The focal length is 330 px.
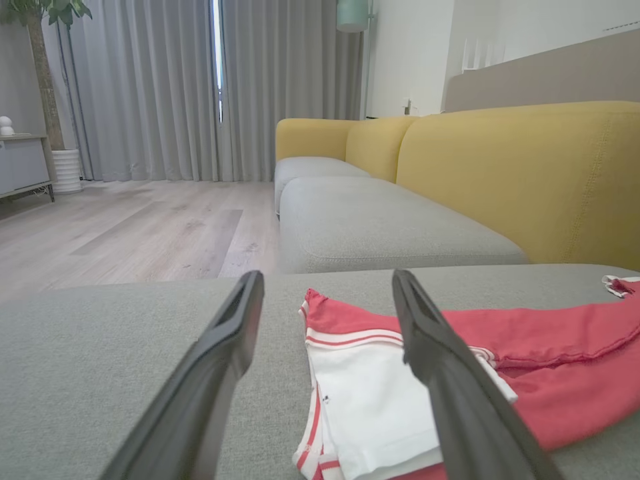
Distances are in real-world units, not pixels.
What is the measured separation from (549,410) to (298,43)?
12.402 feet

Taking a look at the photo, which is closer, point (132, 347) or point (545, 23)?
point (132, 347)

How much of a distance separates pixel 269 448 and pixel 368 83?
351.9 centimetres

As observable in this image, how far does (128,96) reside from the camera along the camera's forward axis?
129.47 inches

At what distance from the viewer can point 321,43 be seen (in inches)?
132.24

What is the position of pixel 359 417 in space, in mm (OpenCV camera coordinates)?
(27, 120, 213)

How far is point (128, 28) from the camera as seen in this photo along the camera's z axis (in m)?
3.122

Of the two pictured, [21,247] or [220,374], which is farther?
[21,247]

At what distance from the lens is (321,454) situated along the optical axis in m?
0.191

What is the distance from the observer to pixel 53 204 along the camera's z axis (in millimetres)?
2404

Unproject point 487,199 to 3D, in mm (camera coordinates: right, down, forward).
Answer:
(498, -123, 960)

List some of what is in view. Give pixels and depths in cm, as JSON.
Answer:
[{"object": "yellow backrest", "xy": [539, 174], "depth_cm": 76.7}]

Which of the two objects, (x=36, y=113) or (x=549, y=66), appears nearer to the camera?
(x=549, y=66)

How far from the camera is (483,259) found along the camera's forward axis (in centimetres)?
70.0

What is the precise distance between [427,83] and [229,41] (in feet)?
7.335

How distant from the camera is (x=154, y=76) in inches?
128.22

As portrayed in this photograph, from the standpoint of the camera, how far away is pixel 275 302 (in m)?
0.387

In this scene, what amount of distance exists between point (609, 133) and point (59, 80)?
4120 mm
